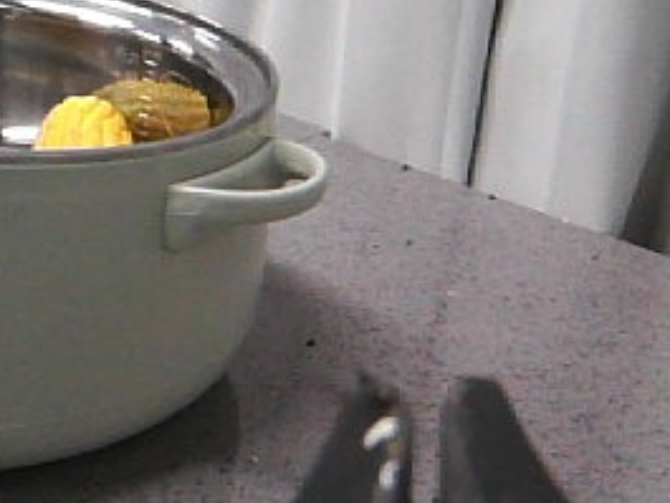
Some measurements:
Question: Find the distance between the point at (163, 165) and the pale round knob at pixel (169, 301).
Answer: No pale round knob in this image.

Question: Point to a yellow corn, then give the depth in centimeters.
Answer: (84, 127), 54.2 cm

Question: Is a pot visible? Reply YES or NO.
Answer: YES.

